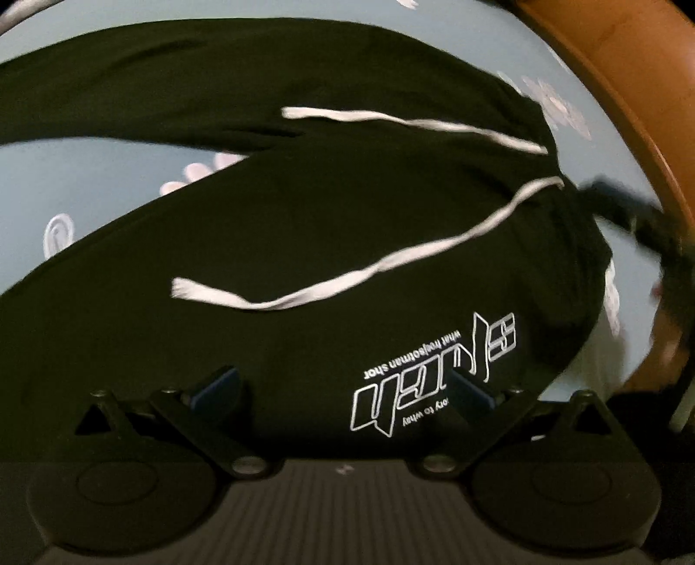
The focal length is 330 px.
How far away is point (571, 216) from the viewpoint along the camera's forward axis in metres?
0.277

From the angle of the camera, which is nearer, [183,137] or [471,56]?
[183,137]

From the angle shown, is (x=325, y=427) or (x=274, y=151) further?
(x=274, y=151)

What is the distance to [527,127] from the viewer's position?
30.3 cm

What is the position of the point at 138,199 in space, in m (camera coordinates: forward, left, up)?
(0.193, 0.151, 0.065)

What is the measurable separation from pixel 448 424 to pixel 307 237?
155 mm

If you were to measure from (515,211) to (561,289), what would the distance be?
0.279ft

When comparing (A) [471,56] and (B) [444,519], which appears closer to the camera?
(B) [444,519]

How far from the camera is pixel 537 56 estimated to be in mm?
504

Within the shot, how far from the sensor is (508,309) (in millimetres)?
232

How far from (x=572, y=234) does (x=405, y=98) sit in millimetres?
223

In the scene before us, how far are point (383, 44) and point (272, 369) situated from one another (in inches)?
14.57

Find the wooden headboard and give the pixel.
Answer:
(608,79)

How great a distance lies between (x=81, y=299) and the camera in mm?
155

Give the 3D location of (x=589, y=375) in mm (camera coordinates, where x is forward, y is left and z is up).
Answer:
(243, -242, -87)

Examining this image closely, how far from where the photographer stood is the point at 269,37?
0.271 metres

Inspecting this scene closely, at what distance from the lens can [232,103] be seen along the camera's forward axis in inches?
9.17

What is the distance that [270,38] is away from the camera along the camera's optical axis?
27.1 centimetres
